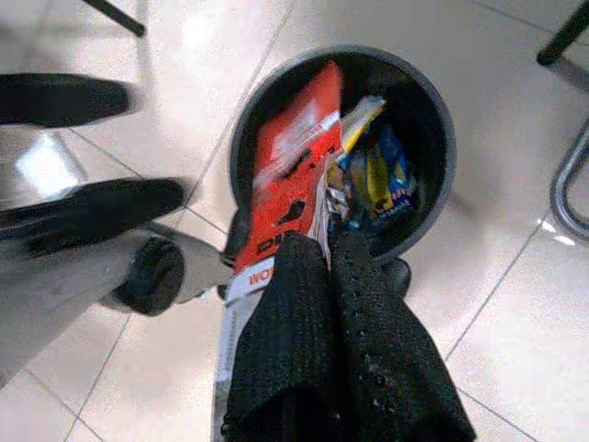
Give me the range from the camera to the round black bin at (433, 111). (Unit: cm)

40.8 cm

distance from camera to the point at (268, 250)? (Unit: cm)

12.9 cm

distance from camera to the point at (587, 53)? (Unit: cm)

55.8 cm

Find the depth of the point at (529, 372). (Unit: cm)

58.7 cm

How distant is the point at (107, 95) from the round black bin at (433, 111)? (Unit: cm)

33.8 cm

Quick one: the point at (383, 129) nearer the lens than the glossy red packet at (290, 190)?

no

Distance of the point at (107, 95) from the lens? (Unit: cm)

18.7 cm

